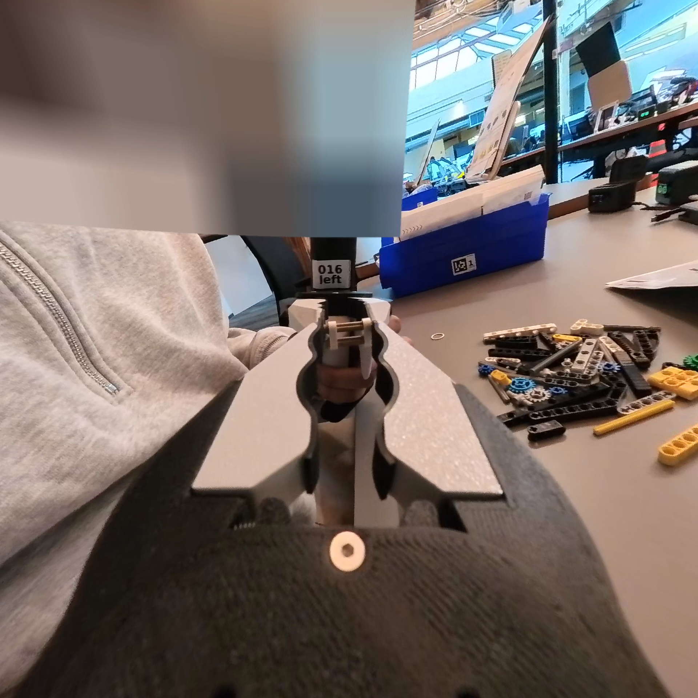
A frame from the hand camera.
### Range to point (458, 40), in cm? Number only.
482.6

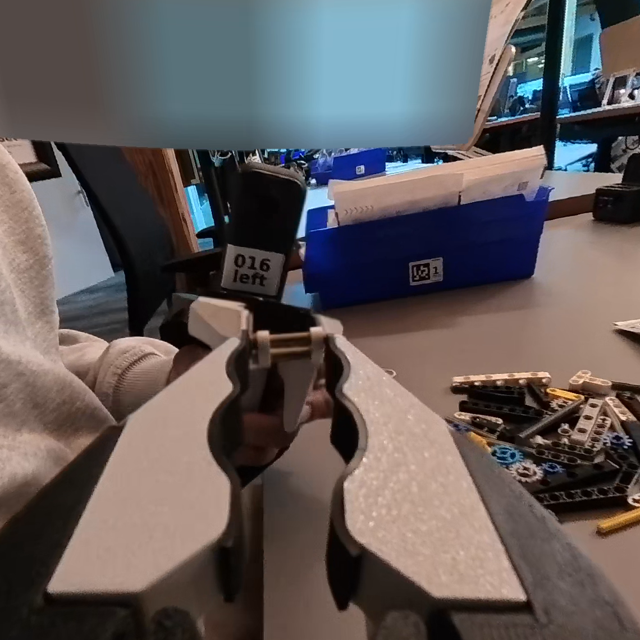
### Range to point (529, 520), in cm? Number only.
7.3

